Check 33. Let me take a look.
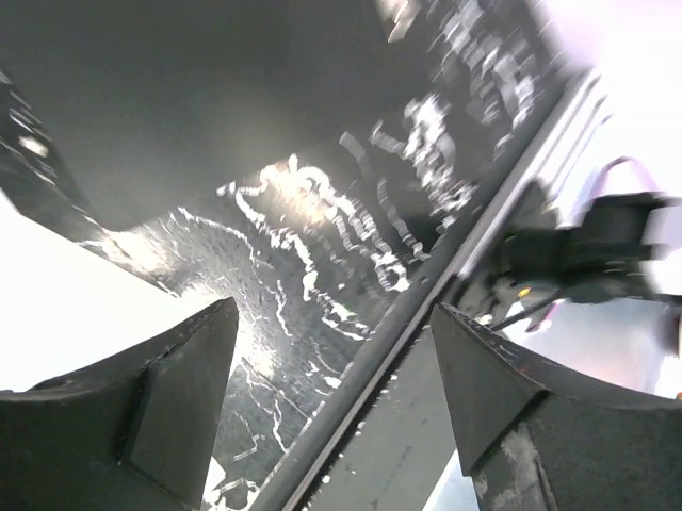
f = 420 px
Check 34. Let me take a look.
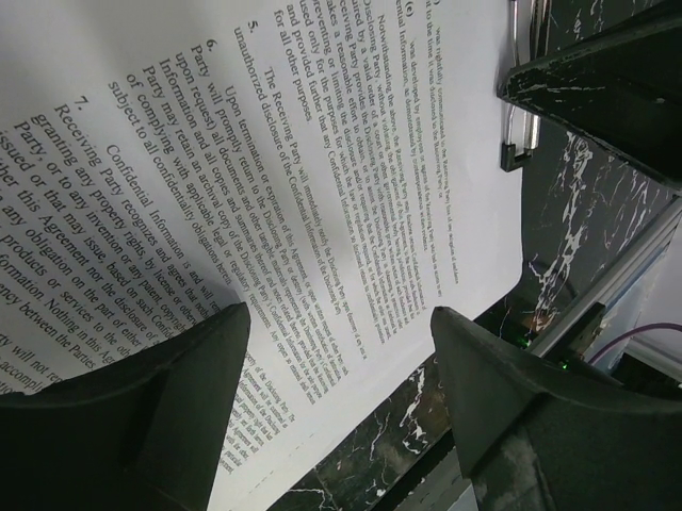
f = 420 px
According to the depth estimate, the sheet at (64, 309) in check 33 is 232 mm from the camera.
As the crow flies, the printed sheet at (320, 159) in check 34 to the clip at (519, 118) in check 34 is 113 mm.
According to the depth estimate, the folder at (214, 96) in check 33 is 278 mm from the camera.
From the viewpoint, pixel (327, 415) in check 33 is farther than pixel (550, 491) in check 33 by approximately 262 mm.
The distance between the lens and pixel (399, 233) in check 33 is 372 mm.
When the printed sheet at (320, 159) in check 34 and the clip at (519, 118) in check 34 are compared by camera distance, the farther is the clip.
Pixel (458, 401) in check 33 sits 121 mm from the camera.
